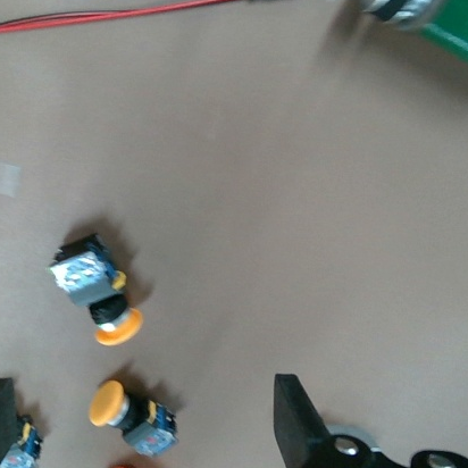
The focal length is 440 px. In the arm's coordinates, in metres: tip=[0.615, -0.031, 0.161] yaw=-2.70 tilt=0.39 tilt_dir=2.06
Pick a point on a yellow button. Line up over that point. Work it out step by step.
Yellow button: at (107, 404)
Where the gripper would land: (155, 199)
Error right in the picture ≈ -0.045 m
Error up in the picture ≈ -0.175 m
Picture right, in the arm's axes = (cos(yaw), sin(yaw)) = (cos(-2.70), sin(-2.70)) = (-0.904, -0.427)
Picture up, in the arm's axes = (-sin(yaw), cos(yaw)) = (0.427, -0.904)
Move = error right × picture right + error up × picture up = -0.045 × (-0.904, -0.427) + (-0.175) × (0.427, -0.904) = (-0.034, 0.177) m
Goal = tip + move = (0.615, -0.031) + (-0.034, 0.177) = (0.581, 0.146) m
Distance to move = √((-0.034)² + 0.177²) = 0.180 m
Already lined up (within 0.02 m)? 0.180 ≥ 0.02, so no
